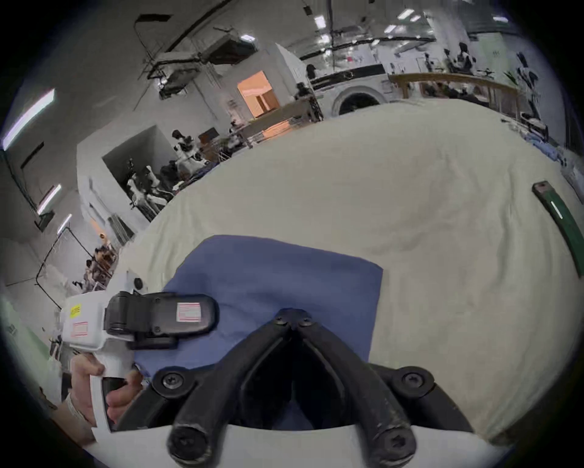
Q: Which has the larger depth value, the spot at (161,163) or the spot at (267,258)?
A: The spot at (161,163)
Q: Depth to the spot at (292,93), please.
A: 180.5 inches
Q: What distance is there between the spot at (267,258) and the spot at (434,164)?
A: 11.3 inches
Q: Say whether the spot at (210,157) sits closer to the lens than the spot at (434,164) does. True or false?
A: False
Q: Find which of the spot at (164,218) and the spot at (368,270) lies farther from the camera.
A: The spot at (164,218)
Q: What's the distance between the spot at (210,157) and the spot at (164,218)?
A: 168.0 inches
